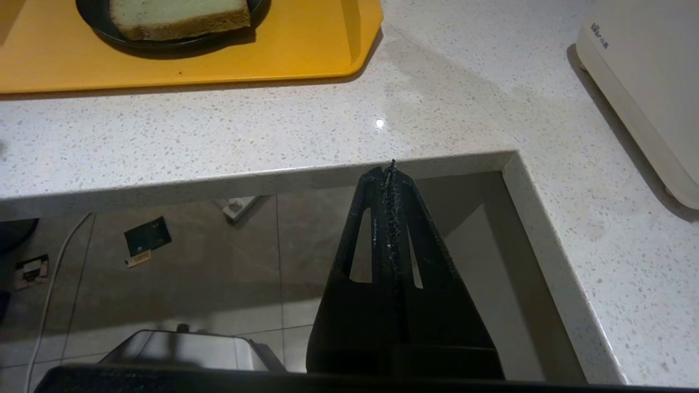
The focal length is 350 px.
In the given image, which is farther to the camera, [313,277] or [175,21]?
[313,277]

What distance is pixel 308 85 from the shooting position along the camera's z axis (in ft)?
1.15

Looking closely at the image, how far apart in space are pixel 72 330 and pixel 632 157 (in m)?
1.25

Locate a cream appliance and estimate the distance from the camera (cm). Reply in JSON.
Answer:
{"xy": [644, 93], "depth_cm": 30.9}

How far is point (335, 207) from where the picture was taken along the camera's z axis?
1176mm

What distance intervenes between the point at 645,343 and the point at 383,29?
1.243ft

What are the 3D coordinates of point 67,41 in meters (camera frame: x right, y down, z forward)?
(-0.289, -0.158, 0.355)

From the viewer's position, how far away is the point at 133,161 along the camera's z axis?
29.9 centimetres

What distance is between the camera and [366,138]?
1.069 ft

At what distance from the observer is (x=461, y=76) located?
0.37 m

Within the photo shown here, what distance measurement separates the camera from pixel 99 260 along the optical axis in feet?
3.40

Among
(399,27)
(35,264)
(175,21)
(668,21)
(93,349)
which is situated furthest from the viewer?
(35,264)

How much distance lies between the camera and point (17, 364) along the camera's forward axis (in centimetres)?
89.1

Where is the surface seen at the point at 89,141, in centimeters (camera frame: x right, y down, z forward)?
(-23.0, -4.9, 30.6)

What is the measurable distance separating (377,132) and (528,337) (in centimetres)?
28.4

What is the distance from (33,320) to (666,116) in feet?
4.45

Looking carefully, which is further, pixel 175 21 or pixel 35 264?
pixel 35 264

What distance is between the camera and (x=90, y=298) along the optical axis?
0.98 metres
